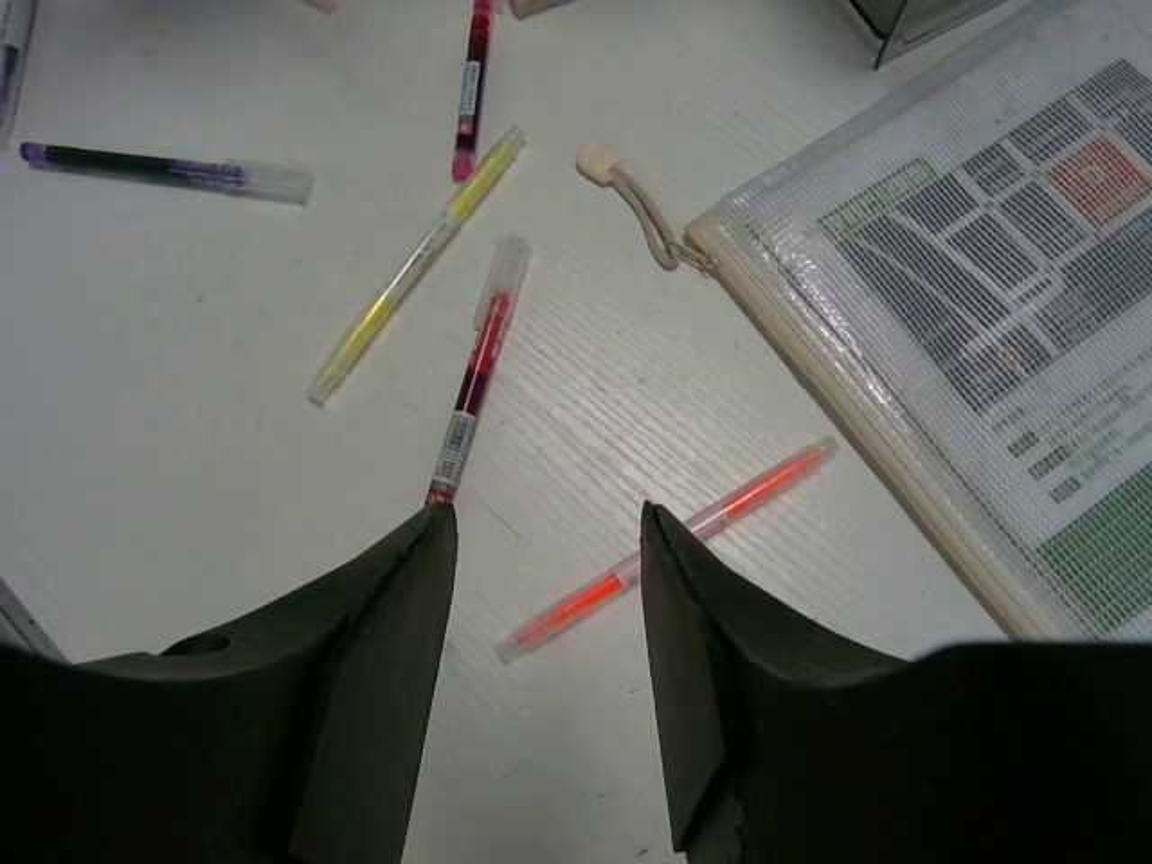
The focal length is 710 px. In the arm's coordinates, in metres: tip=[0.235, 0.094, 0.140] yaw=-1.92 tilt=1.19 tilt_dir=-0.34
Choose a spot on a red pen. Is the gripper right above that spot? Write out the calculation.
Red pen: at (513, 251)
Where the gripper would land: (570, 584)
Gap right in the picture ~ -0.026 m
Gap up in the picture ~ 0.143 m
Picture right, in the arm's axes = (cos(yaw), sin(yaw)) = (cos(-1.92), sin(-1.92)) = (-0.342, -0.940)
Picture up, in the arm's axes = (-sin(yaw), cos(yaw)) = (0.940, -0.342)
Move = gap right * picture right + gap up * picture up = -0.026 * (-0.342, -0.940) + 0.143 * (0.940, -0.342) = (0.143, -0.024) m
Goal = tip + move = (0.235, 0.094) + (0.143, -0.024) = (0.378, 0.070) m
Distance to move = sqrt(0.143**2 + (-0.024)**2) = 0.145 m
Lined up (within 0.02 m)? 0.145 >= 0.02, so no
